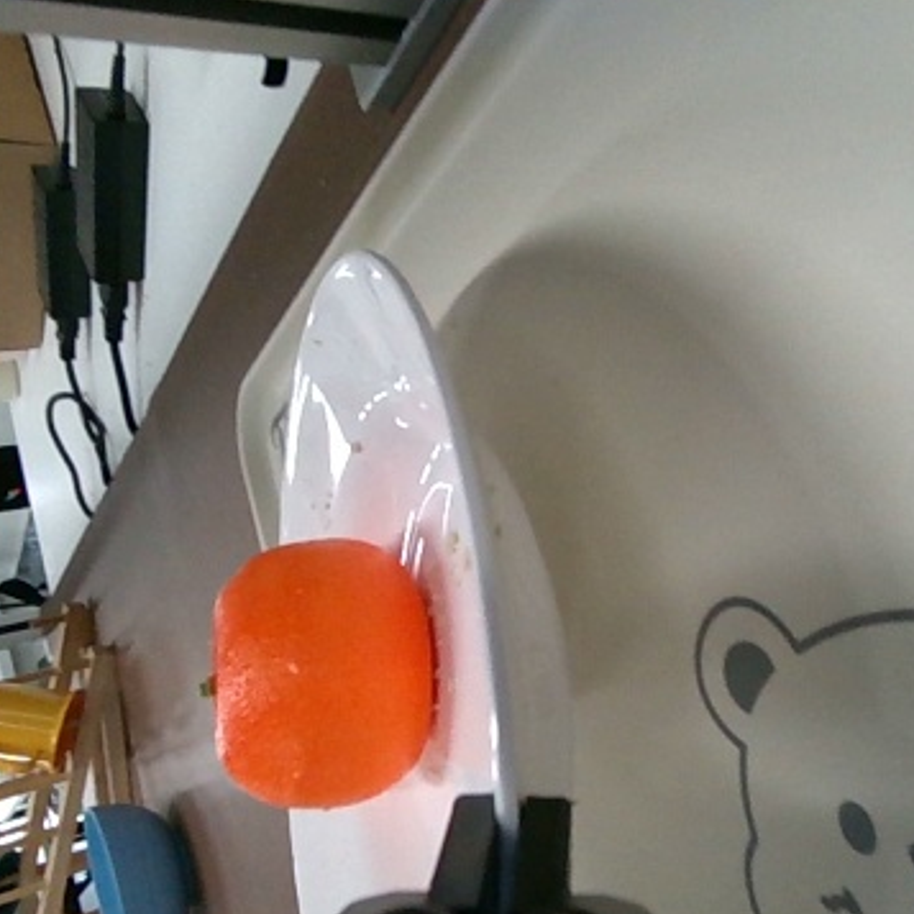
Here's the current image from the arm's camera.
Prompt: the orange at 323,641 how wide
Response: 2.1 inches

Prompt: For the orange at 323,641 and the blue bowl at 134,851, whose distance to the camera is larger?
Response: the blue bowl

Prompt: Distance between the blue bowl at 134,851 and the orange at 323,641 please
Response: 24.2 inches

